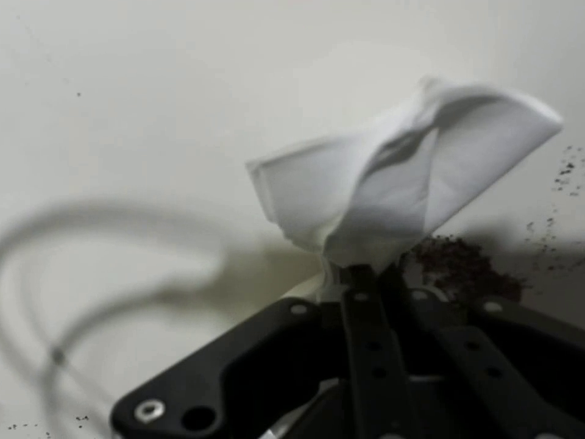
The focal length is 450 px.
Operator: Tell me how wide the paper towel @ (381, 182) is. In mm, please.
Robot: 41
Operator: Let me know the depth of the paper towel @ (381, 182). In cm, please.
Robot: 13.7
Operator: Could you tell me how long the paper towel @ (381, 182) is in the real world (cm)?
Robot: 9.2
